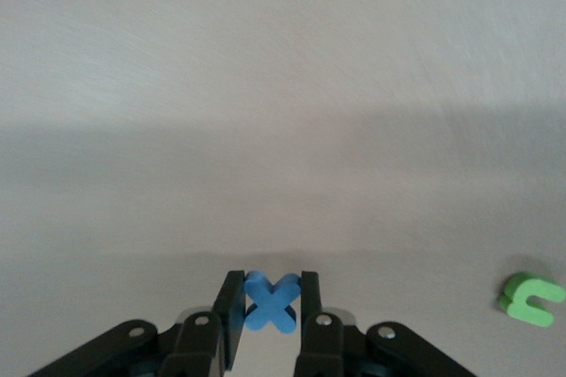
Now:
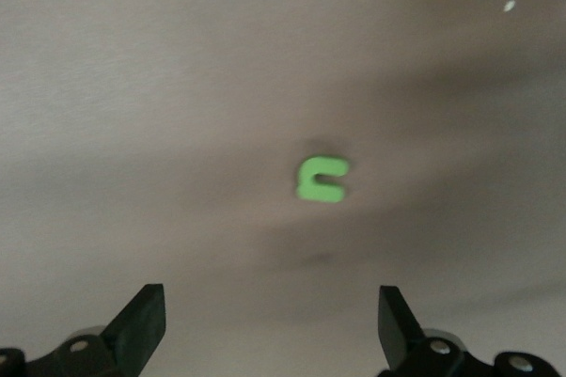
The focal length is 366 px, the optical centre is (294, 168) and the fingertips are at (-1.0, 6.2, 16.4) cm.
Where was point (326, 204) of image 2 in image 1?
[533, 326]
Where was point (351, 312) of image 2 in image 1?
out of view
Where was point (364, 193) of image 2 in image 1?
out of view
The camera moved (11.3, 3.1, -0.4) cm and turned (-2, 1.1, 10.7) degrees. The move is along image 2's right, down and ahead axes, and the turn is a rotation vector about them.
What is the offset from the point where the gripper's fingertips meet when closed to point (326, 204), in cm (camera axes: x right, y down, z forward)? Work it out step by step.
Match in image 1: (533, 326)
Lens distortion: small
Corrected for the turn = (533, 326) rotated by (2, -1.1, -10.7) degrees = (544, 264)
Parallax in x = 544 - 326 = 218 px
Pixels from centre = 544 - 294 = 250 px
Depth = (focal length * move right - pixels from centre * move ahead) / parallax = (366 * 11.3 - 250 * (-0.4)) / 218 = (4135.8 - (-100)) / 218 = 4235.8 / 218 = 19.4 cm
Right of the camera = (x - centre x) * depth / focal length = (326 - 294) * 19.4 / 366 = 1.7 cm
Down from the camera = (y - centre y) * depth / focal length = (204 - 168) * 19.4 / 366 = 1.9 cm
Offset = (right, down, depth) - fingertips = (1.7, 1.9, 19.4) - (-1.0, 6.2, 16.4) = (2.7, -4.3, 3.0) cm
If I closed now, would that point be between the fingertips? no
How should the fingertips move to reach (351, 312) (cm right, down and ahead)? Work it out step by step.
Match in image 1: out of view, so can't triangulate
Depth by eye ≈ 21.4 cm
Right of the camera = (x - centre x) * depth / focal length = (351 - 294) * 21.4 / 366 = 3.3 cm
Down from the camera = (y - centre y) * depth / focal length = (312 - 168) * 21.4 / 366 = 8.4 cm
Offset = (right, down, depth) - fingertips = (3.3, 8.4, 21.4) - (-1.0, 6.2, 16.4) = (4.3, 2.2, 5.0) cm
If I closed now, would that point be between the fingertips? no
